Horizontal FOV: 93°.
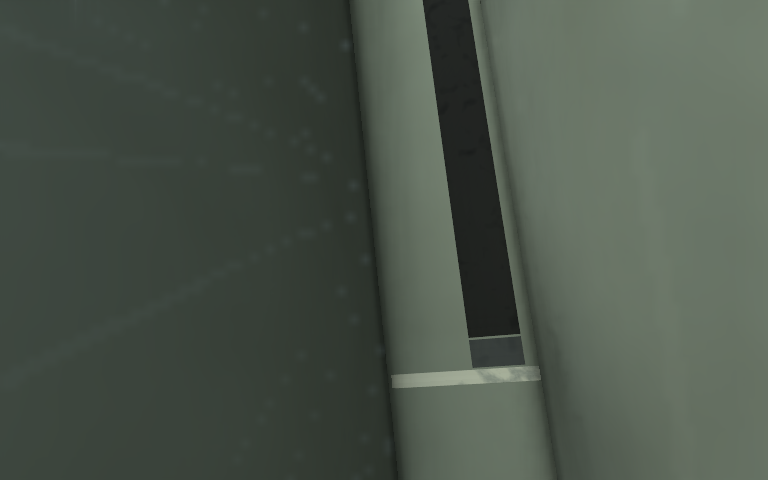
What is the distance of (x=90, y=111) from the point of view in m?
0.13

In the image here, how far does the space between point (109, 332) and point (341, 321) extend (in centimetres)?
23.8

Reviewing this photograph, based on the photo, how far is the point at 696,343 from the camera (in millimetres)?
136

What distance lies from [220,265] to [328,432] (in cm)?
17.6

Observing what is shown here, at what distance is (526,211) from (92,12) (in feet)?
1.29

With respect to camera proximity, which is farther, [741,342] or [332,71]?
[332,71]

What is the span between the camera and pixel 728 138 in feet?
0.35

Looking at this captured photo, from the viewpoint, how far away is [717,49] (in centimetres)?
10.7

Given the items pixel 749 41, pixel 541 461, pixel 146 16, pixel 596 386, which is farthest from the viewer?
pixel 541 461

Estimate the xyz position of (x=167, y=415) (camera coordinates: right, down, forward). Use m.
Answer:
(-0.084, 0.068, 0.141)

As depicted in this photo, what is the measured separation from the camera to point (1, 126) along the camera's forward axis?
10.0 cm

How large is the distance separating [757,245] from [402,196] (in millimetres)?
443

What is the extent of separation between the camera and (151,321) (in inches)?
5.48

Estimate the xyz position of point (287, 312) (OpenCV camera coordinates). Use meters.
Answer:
(-0.065, 0.049, 0.246)

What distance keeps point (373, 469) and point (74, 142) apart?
1.293ft

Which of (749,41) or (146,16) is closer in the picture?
(749,41)

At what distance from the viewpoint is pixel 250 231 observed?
21.5 cm

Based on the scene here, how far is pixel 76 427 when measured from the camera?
10.8 cm

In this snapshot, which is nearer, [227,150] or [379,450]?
[227,150]

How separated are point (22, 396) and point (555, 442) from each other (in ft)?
1.60

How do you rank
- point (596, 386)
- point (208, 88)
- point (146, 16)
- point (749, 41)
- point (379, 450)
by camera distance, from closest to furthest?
point (749, 41)
point (146, 16)
point (208, 88)
point (596, 386)
point (379, 450)

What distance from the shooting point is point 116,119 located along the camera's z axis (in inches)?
5.35

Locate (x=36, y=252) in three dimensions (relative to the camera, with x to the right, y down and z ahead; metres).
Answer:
(-0.100, 0.004, 0.104)
